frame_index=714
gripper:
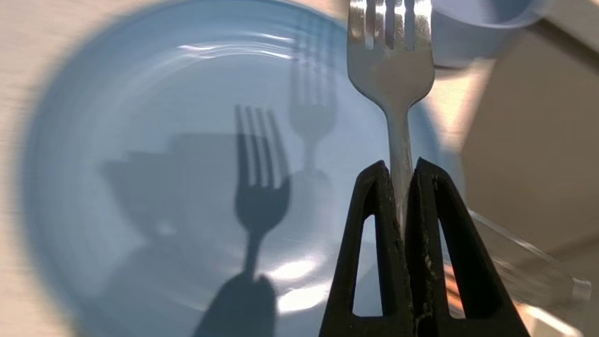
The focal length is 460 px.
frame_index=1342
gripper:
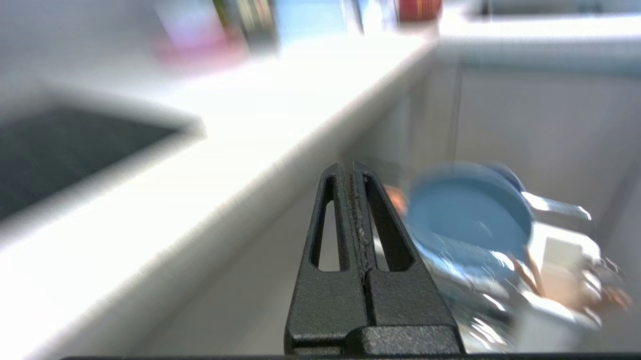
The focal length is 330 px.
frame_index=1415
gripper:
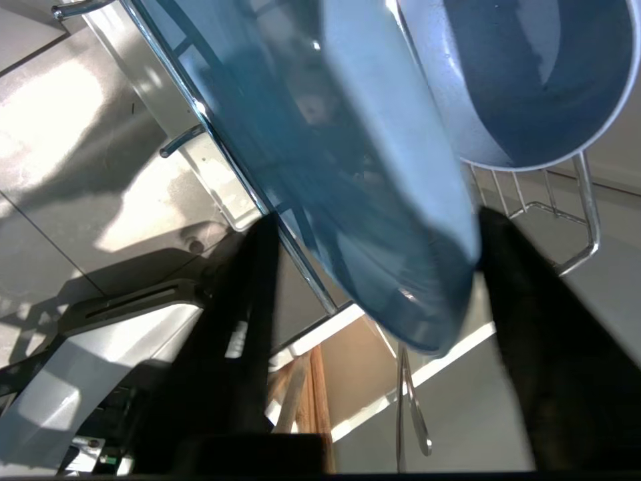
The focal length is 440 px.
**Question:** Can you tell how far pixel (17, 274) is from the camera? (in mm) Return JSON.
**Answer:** {"value_mm": 783}

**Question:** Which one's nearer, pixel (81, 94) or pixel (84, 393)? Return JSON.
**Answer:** {"value": "pixel (84, 393)"}

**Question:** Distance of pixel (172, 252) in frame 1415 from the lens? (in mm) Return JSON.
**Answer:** {"value_mm": 836}

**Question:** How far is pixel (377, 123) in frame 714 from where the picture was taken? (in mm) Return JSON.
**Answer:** {"value_mm": 263}

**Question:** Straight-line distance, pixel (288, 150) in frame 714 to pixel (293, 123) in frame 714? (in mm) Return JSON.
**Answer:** {"value_mm": 15}

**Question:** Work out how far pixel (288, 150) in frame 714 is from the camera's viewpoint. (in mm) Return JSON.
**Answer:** {"value_mm": 247}

